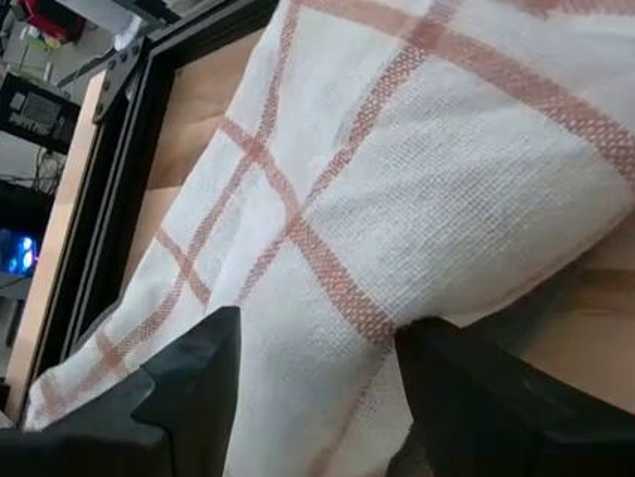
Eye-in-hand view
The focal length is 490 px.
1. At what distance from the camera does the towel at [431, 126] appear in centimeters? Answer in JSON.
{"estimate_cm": 11.6}
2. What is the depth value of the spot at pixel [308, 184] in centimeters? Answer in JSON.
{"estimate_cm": 14.6}
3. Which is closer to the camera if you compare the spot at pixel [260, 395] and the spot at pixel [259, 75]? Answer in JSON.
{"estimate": "spot at pixel [260, 395]"}
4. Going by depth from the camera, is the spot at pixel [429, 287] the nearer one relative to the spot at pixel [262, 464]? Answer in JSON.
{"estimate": true}
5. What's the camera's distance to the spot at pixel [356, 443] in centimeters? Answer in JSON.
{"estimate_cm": 12.4}
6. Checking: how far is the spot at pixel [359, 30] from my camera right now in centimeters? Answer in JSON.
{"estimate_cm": 14.7}
